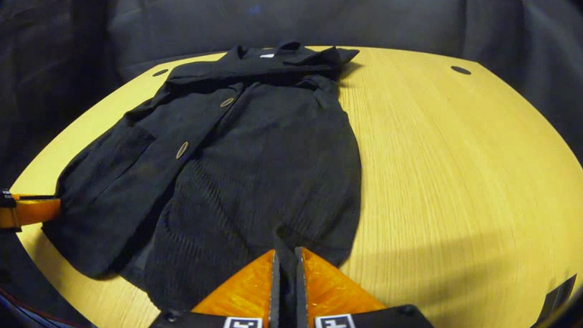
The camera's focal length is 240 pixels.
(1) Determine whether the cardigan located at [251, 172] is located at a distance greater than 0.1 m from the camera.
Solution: Yes.
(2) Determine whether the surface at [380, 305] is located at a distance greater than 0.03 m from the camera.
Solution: Yes.
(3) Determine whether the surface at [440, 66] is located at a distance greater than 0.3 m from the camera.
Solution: Yes.
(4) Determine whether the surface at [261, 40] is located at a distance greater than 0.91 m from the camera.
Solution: No.
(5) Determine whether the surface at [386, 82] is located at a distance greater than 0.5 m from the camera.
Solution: No.
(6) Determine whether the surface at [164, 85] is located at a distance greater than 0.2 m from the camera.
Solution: Yes.
